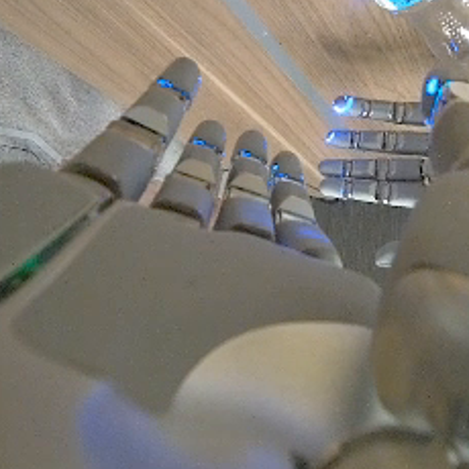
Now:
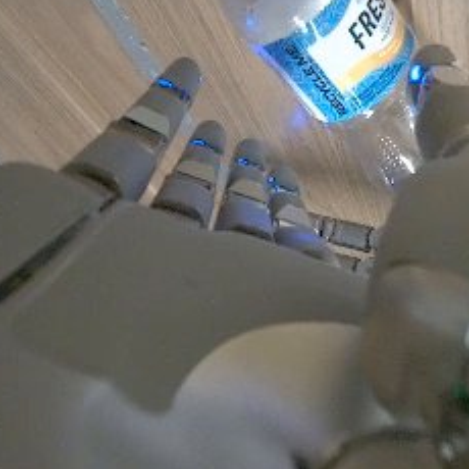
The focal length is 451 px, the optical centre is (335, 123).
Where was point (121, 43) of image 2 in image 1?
out of view
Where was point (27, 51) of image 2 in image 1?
out of view
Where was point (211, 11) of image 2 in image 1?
out of view
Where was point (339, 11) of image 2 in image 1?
out of view
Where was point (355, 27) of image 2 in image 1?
out of view
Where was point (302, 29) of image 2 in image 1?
out of view
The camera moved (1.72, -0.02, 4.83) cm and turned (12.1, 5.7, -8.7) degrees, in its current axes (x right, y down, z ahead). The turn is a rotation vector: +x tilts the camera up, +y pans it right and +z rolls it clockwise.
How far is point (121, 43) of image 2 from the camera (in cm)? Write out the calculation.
Same point in image 1: out of view, so can't triangulate
Depth by eye ≈ 30.8 cm
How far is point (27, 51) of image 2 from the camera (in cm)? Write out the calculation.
Same point in image 1: out of view, so can't triangulate
Depth by eye ≈ 33.7 cm
